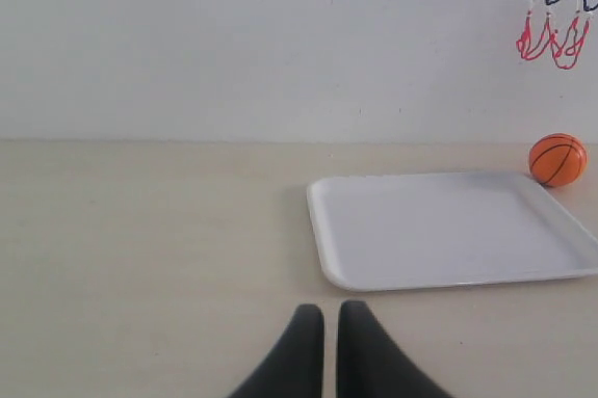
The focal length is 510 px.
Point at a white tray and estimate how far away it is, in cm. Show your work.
Pixel: (479, 228)
Opposite edges: (315, 235), (581, 225)
Apparent size = √((581 - 315)² + (235 - 225)²) = 266 px
Real size ≈ 26.0 cm
Distance = focal length · real size / apparent size = 510 · 26.0 / 266 = 49.8 cm
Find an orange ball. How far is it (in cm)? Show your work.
Pixel: (557, 158)
Opposite edges: (558, 134), (558, 186)
Apparent size = 186 - 134 = 52 px
Real size ≈ 5.7 cm
Distance = focal length · real size / apparent size = 510 · 5.7 / 52 = 55.9 cm
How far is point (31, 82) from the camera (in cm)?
61.7
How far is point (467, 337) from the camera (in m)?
0.38
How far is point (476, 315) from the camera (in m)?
0.40
